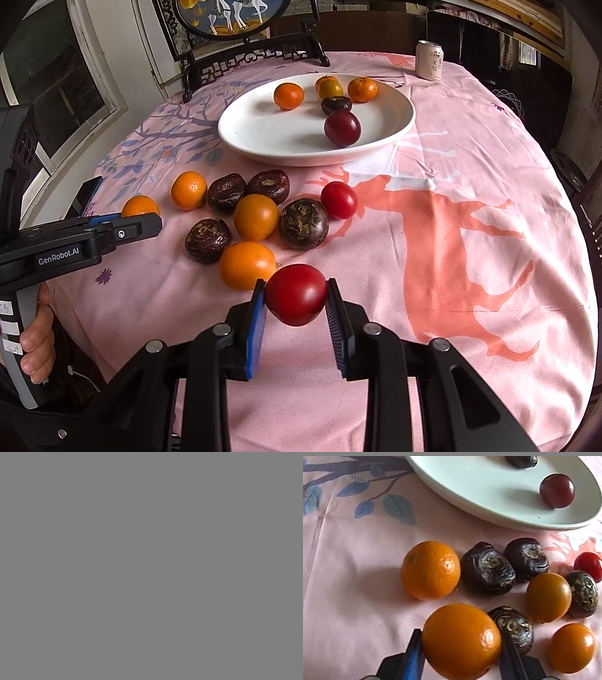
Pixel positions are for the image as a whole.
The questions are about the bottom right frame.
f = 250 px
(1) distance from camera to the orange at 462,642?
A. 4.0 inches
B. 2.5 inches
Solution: A. 4.0 inches
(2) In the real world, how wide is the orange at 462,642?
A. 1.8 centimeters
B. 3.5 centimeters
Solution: B. 3.5 centimeters
